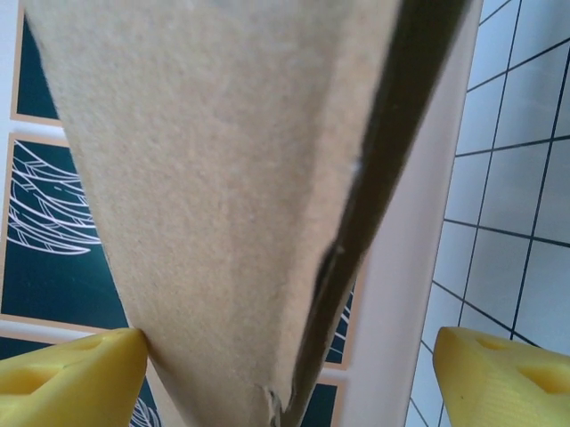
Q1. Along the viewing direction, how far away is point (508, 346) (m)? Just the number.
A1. 0.078

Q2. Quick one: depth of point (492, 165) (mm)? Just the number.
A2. 444

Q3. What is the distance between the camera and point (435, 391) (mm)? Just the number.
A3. 501

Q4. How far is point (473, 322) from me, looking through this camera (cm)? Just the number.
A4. 43.4

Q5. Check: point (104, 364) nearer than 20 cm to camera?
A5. Yes

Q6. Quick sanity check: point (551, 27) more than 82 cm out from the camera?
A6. No

